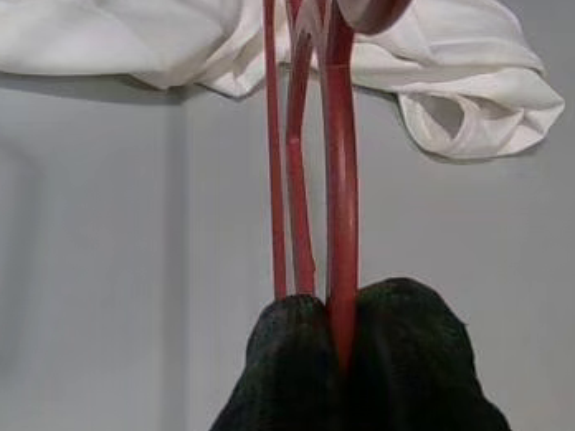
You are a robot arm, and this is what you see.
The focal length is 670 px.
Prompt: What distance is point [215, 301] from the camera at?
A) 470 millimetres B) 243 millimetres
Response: B)

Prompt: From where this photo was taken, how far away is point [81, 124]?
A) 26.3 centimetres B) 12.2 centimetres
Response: A)

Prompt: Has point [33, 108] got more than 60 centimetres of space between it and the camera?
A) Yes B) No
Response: B)

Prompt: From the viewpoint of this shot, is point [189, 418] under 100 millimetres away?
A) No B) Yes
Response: A)

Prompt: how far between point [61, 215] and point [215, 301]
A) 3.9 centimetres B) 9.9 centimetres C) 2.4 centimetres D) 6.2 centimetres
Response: D)

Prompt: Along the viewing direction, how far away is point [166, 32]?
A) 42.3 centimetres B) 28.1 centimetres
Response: B)

